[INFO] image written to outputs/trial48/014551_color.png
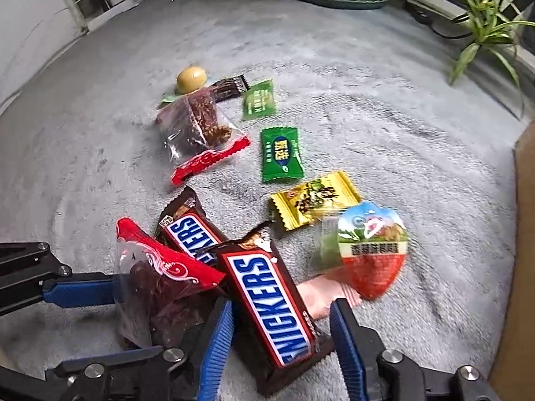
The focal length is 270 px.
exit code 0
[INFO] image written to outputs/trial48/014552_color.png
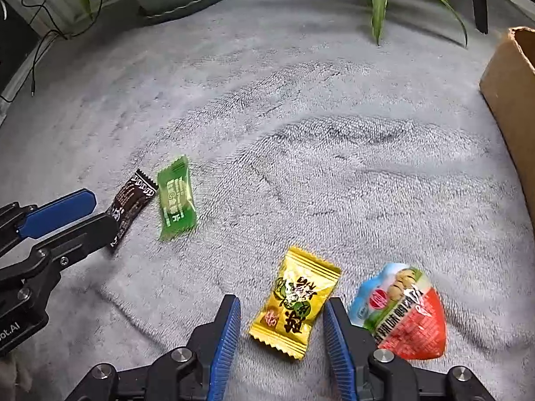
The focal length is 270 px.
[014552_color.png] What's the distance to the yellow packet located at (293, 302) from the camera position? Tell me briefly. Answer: 12.2 cm.
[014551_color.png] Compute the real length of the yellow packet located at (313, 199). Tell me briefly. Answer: Roughly 5.3 cm at its longest.
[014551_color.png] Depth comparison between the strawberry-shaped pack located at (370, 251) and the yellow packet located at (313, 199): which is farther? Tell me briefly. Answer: The farther one is the yellow packet.
